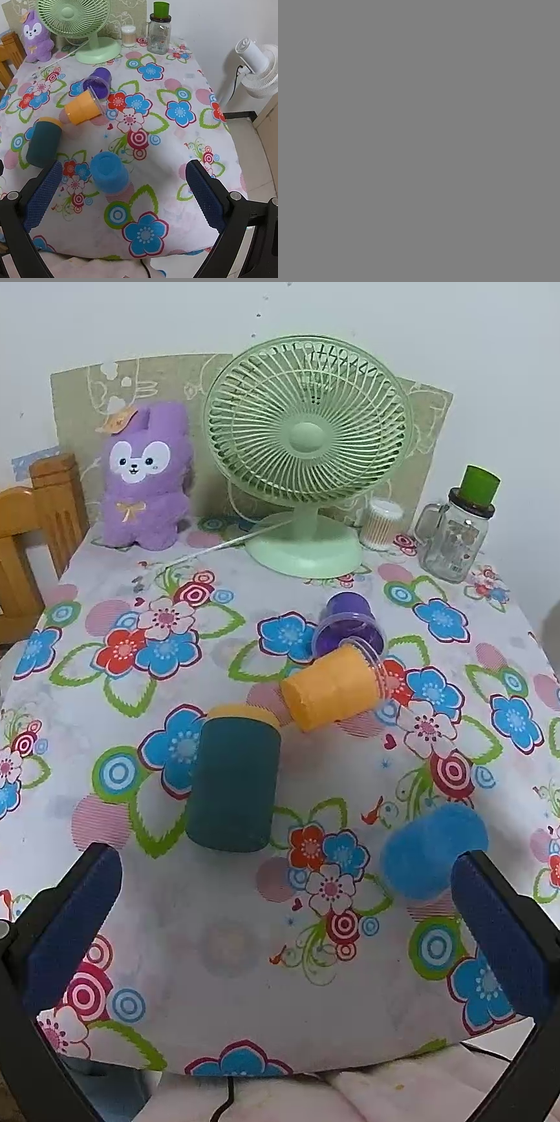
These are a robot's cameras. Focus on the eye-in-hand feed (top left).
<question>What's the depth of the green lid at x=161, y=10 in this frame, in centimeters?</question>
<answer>It's roughly 43.7cm from the lens.</answer>
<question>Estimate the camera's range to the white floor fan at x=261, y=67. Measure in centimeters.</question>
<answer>The depth is 52.0cm.</answer>
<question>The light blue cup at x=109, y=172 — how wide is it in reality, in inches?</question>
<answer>Approximately 2.3in.</answer>
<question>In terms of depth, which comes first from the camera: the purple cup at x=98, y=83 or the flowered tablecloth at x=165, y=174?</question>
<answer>The flowered tablecloth is the nearer one.</answer>
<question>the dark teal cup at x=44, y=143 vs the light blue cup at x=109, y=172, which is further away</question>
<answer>Looks like the dark teal cup.</answer>
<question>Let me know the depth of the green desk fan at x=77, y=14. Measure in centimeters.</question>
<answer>The green desk fan at x=77, y=14 sits about 36.3cm away.</answer>
